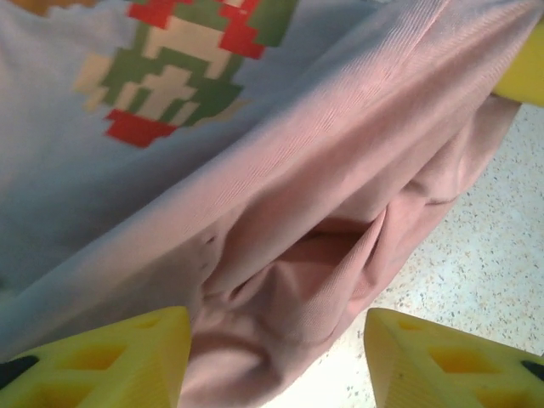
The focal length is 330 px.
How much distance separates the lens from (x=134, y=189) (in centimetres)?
13.7

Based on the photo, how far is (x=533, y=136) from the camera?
385 millimetres

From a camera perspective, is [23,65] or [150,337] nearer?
[150,337]

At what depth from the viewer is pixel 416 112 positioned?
0.097m

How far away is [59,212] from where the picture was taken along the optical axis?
142 millimetres

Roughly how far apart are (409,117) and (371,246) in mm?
61

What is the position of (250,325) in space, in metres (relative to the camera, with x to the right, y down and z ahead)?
(-0.010, 0.057, 0.155)

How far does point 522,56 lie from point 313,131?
0.191 feet

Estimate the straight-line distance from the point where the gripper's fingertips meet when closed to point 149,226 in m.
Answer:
0.047

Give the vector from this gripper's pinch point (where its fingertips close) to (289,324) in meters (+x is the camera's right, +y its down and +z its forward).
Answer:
(0.006, 0.018, 0.049)

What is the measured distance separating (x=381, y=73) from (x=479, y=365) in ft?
0.236

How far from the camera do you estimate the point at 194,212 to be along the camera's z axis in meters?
0.098

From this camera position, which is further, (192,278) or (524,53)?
(192,278)

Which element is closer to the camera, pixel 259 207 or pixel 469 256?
pixel 259 207

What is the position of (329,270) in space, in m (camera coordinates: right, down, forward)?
(0.025, 0.030, 0.146)

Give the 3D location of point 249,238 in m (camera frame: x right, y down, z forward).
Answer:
(-0.009, 0.013, 0.128)

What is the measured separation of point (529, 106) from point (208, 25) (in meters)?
0.427

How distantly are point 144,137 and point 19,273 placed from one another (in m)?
0.080

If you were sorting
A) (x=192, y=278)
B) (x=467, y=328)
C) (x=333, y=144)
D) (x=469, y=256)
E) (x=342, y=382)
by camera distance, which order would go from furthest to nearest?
(x=469, y=256) > (x=467, y=328) > (x=342, y=382) > (x=192, y=278) > (x=333, y=144)

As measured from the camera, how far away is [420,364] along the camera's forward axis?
0.062 metres

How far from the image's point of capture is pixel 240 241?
0.130m

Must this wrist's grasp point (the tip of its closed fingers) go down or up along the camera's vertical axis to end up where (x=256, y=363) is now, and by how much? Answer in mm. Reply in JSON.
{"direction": "down", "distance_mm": 40}

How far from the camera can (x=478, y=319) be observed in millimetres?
273

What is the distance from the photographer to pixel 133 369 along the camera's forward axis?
0.061 metres

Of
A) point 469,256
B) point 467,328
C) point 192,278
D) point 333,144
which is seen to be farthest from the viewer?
point 469,256

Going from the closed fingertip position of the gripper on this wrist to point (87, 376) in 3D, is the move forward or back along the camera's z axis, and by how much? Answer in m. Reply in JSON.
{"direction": "back", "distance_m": 0.034}

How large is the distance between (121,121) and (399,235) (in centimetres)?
13.6
